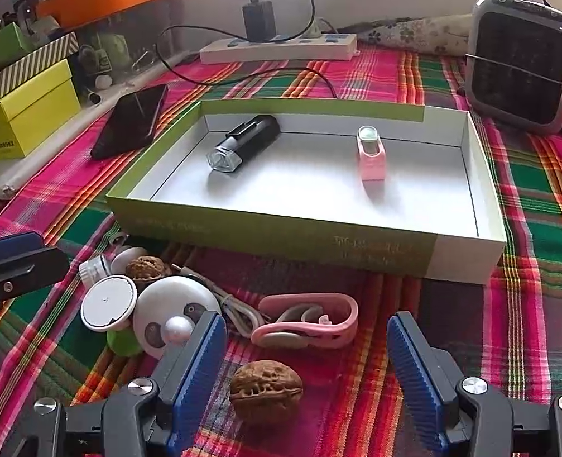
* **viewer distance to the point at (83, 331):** 18cm
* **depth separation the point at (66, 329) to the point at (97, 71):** 37cm
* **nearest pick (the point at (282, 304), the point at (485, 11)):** the point at (282, 304)
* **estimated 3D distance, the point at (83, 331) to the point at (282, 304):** 13cm
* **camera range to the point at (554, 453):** 4cm
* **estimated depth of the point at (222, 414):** 14cm
